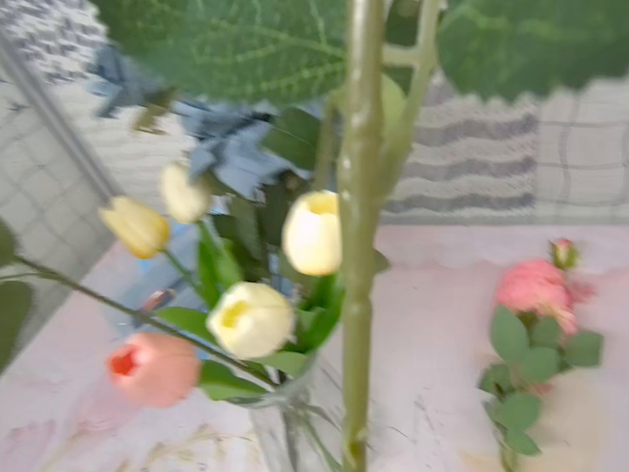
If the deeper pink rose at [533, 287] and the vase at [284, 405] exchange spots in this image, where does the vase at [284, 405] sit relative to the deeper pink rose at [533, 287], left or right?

right

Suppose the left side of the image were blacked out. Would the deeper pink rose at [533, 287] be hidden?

no

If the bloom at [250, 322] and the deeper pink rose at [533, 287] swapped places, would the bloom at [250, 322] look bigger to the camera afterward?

no

